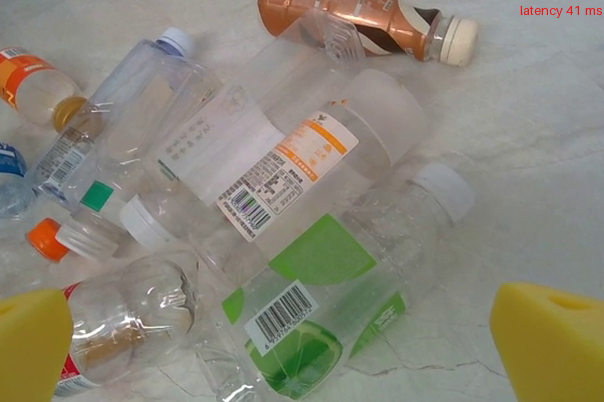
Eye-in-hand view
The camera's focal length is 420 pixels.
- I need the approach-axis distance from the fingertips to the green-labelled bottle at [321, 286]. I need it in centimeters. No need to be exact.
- about 8 centimeters
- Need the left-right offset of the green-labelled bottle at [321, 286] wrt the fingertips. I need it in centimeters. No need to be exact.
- 2 centimeters to the right
